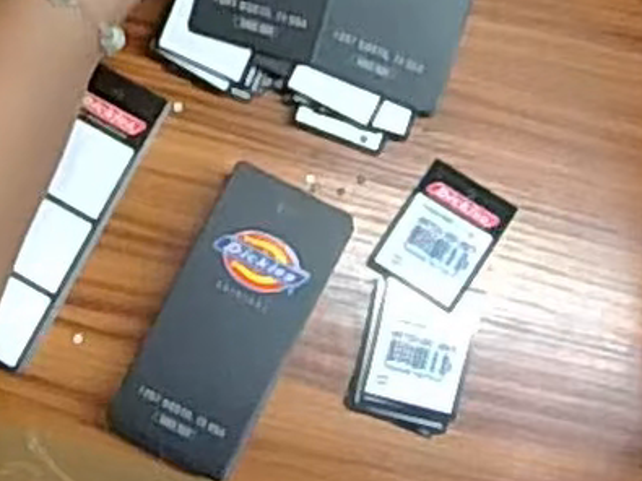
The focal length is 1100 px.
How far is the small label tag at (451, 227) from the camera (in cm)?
42.7
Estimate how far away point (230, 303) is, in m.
0.412
